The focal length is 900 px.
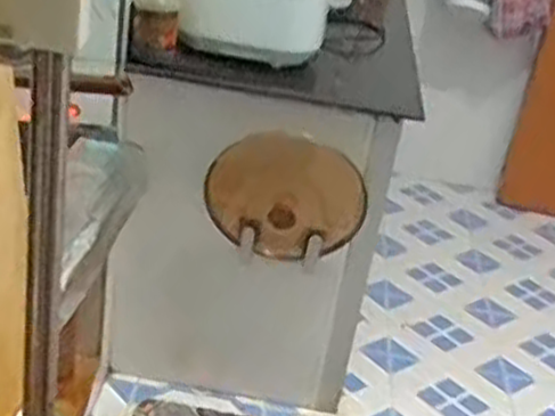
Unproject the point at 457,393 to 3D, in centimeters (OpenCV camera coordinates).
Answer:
(44.6, 46.1, 224.0)

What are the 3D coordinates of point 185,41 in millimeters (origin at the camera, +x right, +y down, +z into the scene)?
(-183, -330, 1787)

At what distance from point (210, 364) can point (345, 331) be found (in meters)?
0.350

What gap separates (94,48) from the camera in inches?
70.38

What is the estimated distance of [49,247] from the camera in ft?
1.295

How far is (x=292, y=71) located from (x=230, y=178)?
0.867 ft

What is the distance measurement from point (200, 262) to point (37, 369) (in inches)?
61.25

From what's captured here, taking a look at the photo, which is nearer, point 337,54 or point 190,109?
point 190,109

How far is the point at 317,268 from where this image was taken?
195.4cm

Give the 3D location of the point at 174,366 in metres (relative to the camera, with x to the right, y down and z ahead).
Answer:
(-0.240, 0.370, 2.097)

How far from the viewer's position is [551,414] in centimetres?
221.1

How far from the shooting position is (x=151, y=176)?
186.6 cm

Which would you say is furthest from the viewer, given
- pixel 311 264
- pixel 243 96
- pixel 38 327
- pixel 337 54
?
pixel 337 54

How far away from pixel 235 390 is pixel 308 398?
17.4cm

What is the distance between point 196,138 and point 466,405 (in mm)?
970

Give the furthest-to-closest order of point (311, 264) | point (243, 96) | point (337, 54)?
point (337, 54), point (311, 264), point (243, 96)

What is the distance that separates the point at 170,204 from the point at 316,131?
36.0cm

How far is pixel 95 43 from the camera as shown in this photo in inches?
70.19

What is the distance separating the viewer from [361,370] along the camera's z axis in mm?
2250

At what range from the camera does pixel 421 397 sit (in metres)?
2.185

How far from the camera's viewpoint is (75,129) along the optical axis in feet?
5.952

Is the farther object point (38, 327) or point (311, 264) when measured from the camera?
point (311, 264)

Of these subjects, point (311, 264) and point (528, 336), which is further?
point (528, 336)
